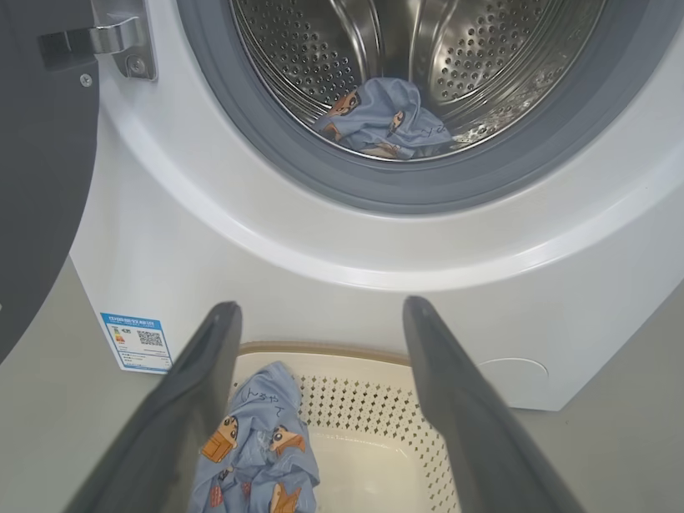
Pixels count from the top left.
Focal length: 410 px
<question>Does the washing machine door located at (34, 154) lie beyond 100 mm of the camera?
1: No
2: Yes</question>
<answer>2</answer>
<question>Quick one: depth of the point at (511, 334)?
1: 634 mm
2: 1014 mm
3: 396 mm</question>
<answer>3</answer>
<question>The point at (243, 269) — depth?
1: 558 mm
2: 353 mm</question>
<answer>2</answer>
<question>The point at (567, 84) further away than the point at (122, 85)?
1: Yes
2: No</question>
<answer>1</answer>
